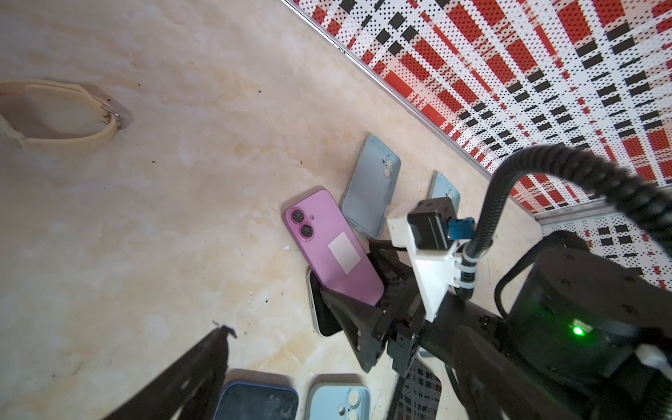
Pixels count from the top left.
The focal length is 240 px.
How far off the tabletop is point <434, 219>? Its height is 15.2 cm.
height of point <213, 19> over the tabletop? Its height is 0.0 cm.
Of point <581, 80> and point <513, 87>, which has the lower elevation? It's point <513, 87>.
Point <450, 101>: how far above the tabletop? It's 3.0 cm up.
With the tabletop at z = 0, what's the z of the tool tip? I'd estimate 16.2 cm.
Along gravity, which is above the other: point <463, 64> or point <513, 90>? Point <513, 90> is higher.
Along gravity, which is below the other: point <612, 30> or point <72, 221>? It's point <72, 221>.
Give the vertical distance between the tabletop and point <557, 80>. It's 18.7 cm up.
